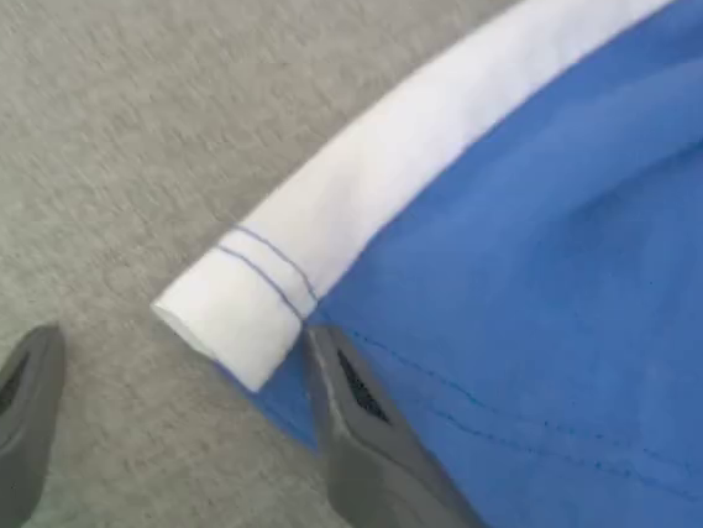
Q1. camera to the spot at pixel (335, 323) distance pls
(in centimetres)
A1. 11.1

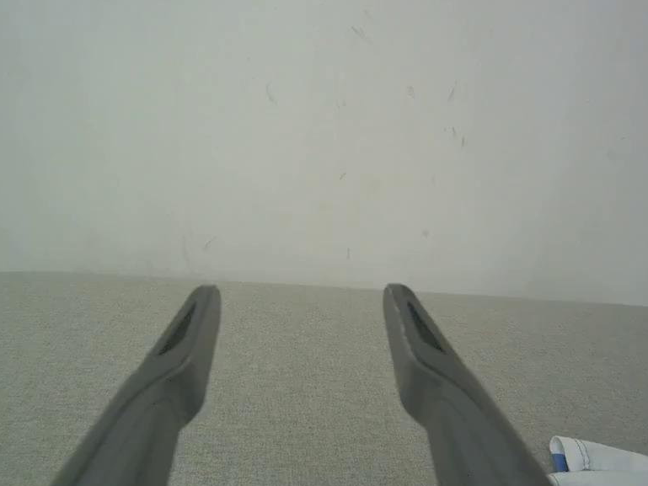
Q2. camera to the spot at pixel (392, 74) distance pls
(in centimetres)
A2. 59.5

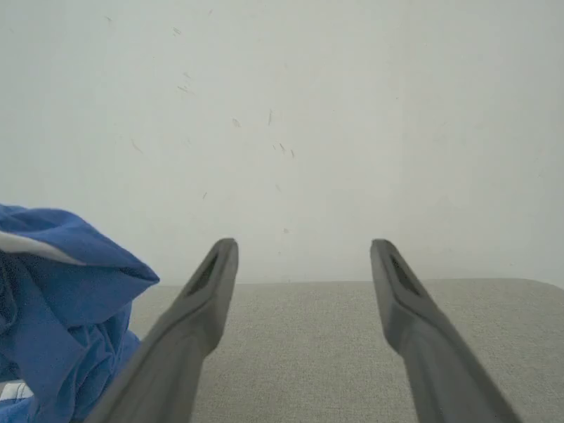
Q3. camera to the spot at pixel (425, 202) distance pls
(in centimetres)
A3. 62.7

